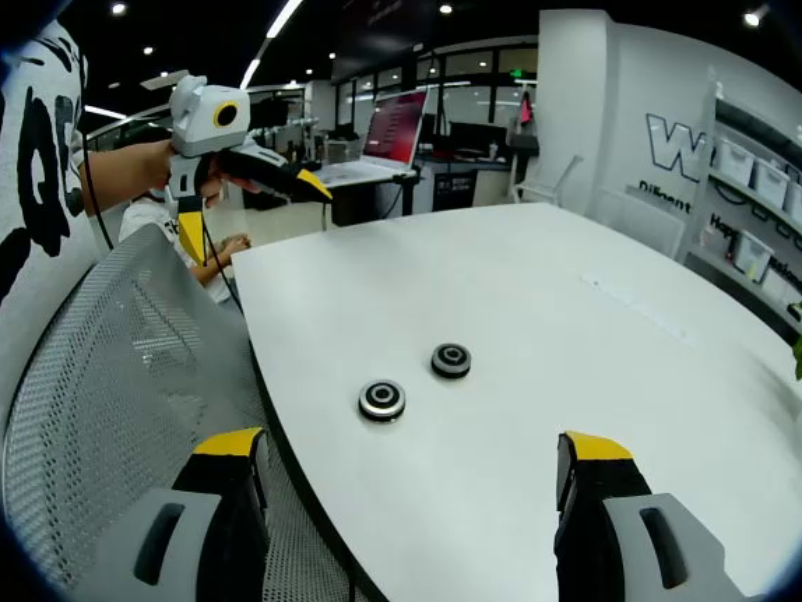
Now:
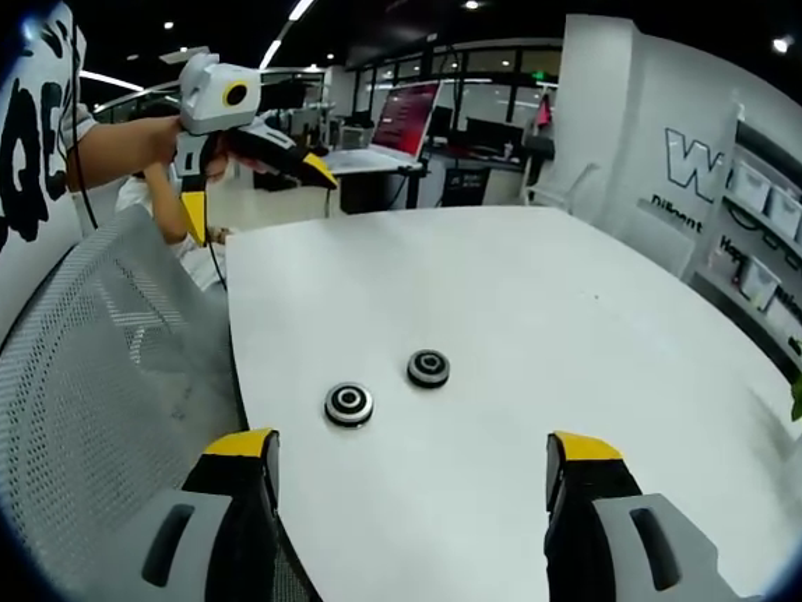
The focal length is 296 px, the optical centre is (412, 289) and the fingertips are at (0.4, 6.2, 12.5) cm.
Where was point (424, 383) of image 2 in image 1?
[448, 374]
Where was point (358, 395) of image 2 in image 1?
[391, 391]
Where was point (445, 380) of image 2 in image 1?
[467, 370]
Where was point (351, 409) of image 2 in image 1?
[384, 404]
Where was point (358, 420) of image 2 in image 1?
[392, 415]
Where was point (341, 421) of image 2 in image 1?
[376, 416]
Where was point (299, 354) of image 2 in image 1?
[325, 357]
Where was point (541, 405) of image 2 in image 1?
[558, 391]
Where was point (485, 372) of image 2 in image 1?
[503, 361]
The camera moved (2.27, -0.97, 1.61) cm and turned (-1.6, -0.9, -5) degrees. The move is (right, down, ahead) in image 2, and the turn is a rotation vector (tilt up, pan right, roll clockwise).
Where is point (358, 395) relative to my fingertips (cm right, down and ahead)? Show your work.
In image 1: (391, 391)
Lens distortion: small
Corrected for the turn = (391, 391) rotated by (1.6, 0.9, 5) degrees = (387, 380)
Shift in x = 387 - 358 = 29 px
Pixels from centre = 387 - 412 = -25 px
Depth = (focal length * move right - pixels from centre * move ahead) / shift = (296 * 2.27 - (-25) * 1.61) / 29 = (671.92 - (-40.25)) / 29 = 712.17 / 29 = 24.6 cm
Right of the camera ~ -4.7 cm
Down from the camera ~ 9.4 cm
From the fingertips = (right, down, depth) - fingertips = (-4.7, 9.4, 24.6) - (0.4, 6.2, 12.5) = (-5.1, 3.2, 12.1) cm
Is that point where the fingertips would close? no
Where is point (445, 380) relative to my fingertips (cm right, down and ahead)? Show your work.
In image 1: (467, 370)
Lens distortion: small
Corrected for the turn = (467, 370) rotated by (1.6, 0.9, 5) degrees = (465, 366)
Shift in x = 465 - 445 = 20 px
Pixels from centre = 465 - 412 = 53 px
Depth = (focal length * move right - pixels from centre * move ahead) / shift = (296 * 2.27 - 53 * 1.61) / 20 = (671.92 - 85.33) / 20 = 586.59 / 20 = 29.3 cm
Right of the camera ~ 3.4 cm
Down from the camera ~ 9.4 cm
From the fingertips = (right, down, depth) - fingertips = (3.4, 9.4, 29.3) - (0.4, 6.2, 12.5) = (3.0, 3.2, 16.8) cm
Is that point where the fingertips would close? no
